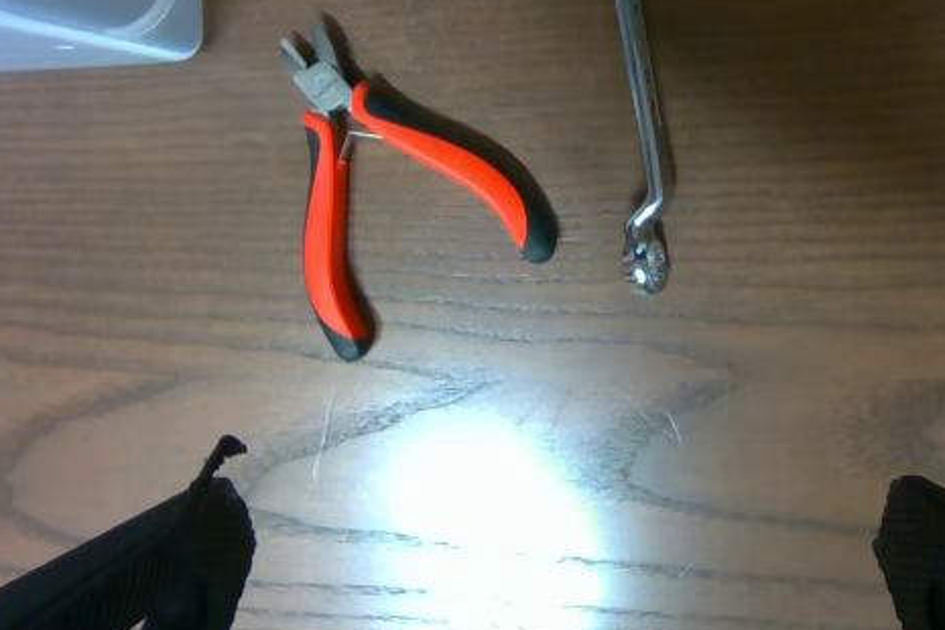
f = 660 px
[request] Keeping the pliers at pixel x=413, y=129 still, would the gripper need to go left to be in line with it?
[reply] Yes
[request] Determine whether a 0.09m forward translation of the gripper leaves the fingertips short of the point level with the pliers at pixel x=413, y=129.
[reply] Yes
